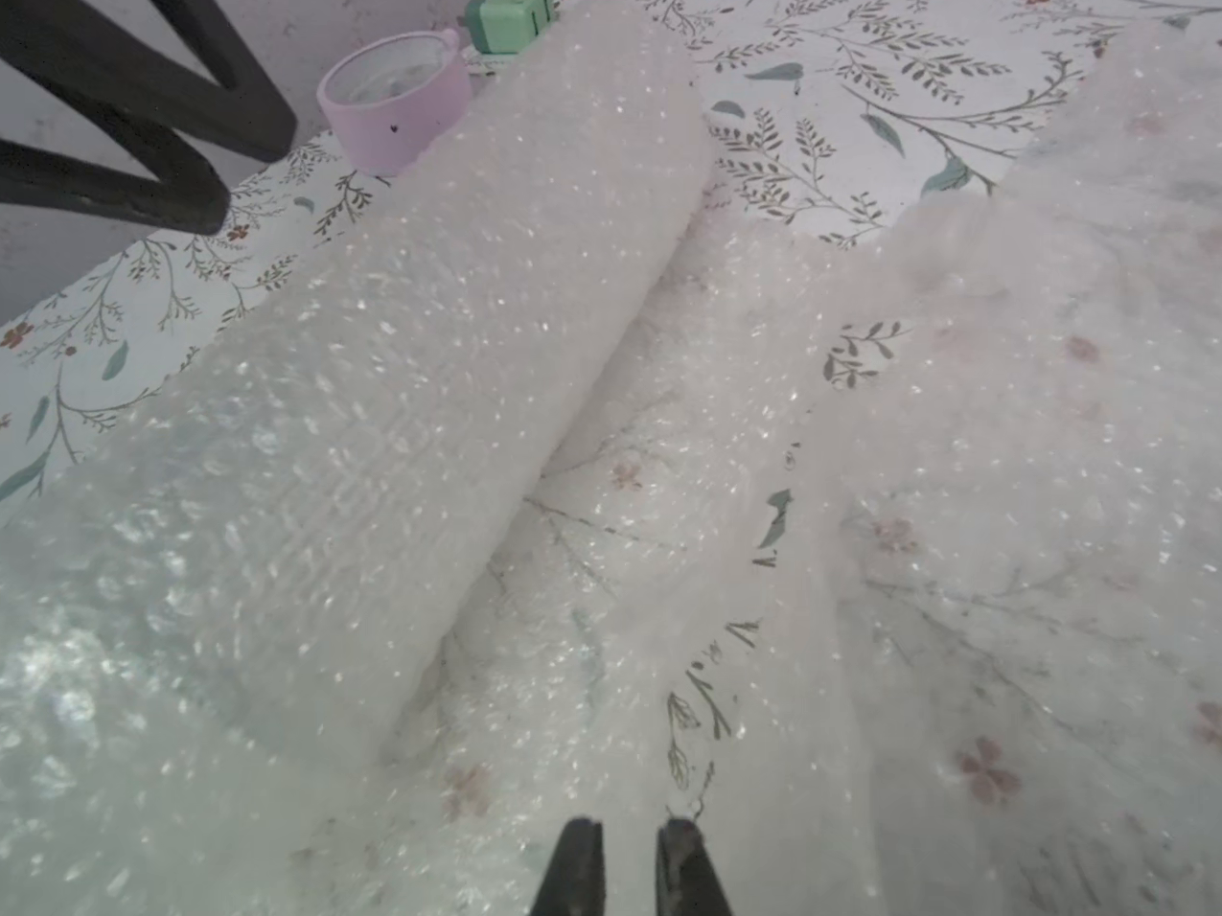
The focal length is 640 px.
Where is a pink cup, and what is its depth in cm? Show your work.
Position in the image: (398, 91)
Edge pixels: (336, 135), (462, 61)
Size in pixels = sqrt((462 - 336)^2 + (135 - 61)^2) = 146 px
Real size: about 7.9 cm
Depth = focal length * real size / size in pixels = 640 * 7.9 / 146 = 34.6 cm
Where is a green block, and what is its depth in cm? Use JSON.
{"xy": [513, 8], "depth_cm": 40.3}
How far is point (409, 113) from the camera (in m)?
0.344
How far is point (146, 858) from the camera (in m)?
0.118
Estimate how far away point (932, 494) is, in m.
0.199
